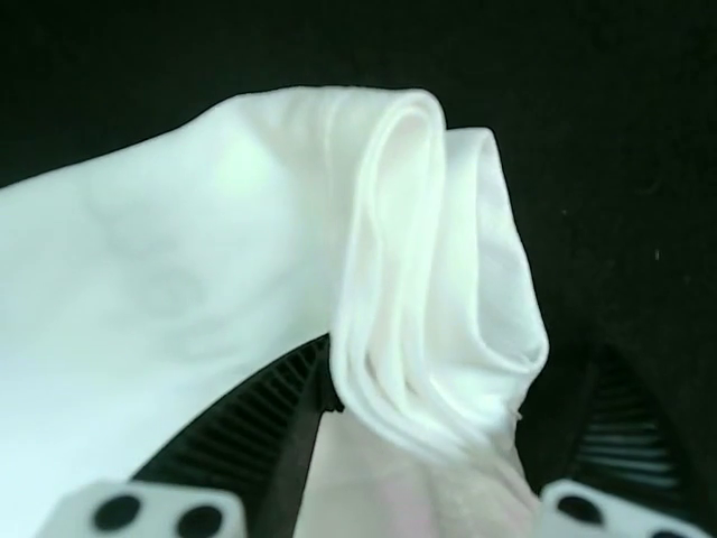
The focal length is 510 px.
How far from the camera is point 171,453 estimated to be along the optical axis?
8.8 cm

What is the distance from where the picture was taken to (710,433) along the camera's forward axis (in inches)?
5.06

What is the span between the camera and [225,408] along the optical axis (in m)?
0.098

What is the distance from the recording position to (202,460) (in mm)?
87

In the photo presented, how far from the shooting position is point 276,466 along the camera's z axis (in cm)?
8.7

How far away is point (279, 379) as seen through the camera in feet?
0.344

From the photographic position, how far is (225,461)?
0.088 m

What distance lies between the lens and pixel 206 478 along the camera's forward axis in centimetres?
8.4

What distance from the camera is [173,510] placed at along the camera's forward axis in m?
0.073

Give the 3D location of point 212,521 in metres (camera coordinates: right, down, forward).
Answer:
(-0.020, 0.038, 0.074)
